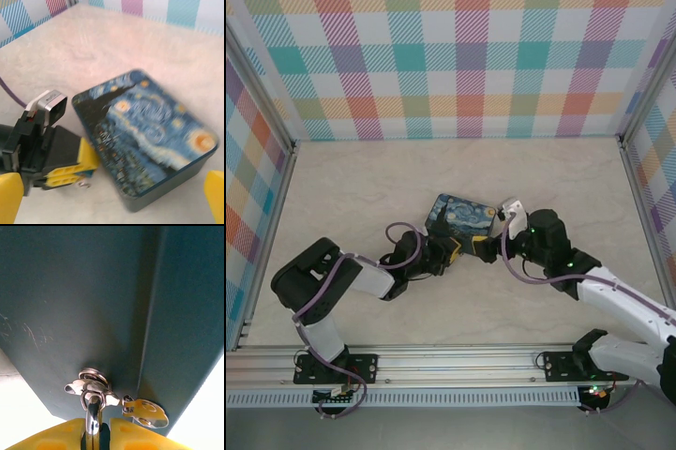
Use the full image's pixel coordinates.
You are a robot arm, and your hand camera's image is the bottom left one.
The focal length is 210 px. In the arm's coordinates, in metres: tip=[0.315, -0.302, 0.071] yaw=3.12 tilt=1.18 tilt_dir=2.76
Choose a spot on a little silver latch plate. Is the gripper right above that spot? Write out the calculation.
Little silver latch plate: at (145, 414)
Going straight down, the gripper lands at: (2, 391)
Gap right in the image ≈ 0.008 m
Gap up in the image ≈ 0.013 m, ignoring height (the point only appears below the landing spot because of the viewpoint)
Image right, in the arm's axes = (cos(yaw), sin(yaw)) = (cos(3.12), sin(3.12)) = (-1.000, 0.022)
Image up, in the arm's axes = (-sin(yaw), cos(yaw)) = (-0.022, -1.000)
Move = gap right * image right + gap up * image up = 0.008 * (-1.000, 0.022) + 0.013 * (-0.022, -1.000) = (-0.008, -0.013) m
Target = tip + move = (0.315, -0.302) + (-0.008, -0.013) = (0.307, -0.315) m
Length of the move = sqrt((-0.008)^2 + (-0.013)^2) = 0.015 m
Lined up (within 0.02 m)? 0.015 < 0.02, so yes
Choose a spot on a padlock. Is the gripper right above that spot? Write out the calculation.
Padlock: at (93, 416)
Going straight down, the gripper lands at: (2, 391)
Gap right in the image ≈ -0.007 m, ignoring height (the point only appears right of the landing spot because of the viewpoint)
Gap up in the image ≈ 0.026 m, ignoring height (the point only appears below the landing spot because of the viewpoint)
Image right, in the arm's axes = (cos(yaw), sin(yaw)) = (cos(3.12), sin(3.12)) = (-1.000, 0.022)
Image up, in the arm's axes = (-sin(yaw), cos(yaw)) = (-0.022, -1.000)
Move = gap right * image right + gap up * image up = -0.007 * (-1.000, 0.022) + 0.026 * (-0.022, -1.000) = (0.006, -0.026) m
Target = tip + move = (0.315, -0.302) + (0.006, -0.026) = (0.321, -0.328) m
Length of the move = sqrt(0.006^2 + (-0.026)^2) = 0.027 m
Lined up (within 0.02 m)? 0.027 >= 0.02, so no
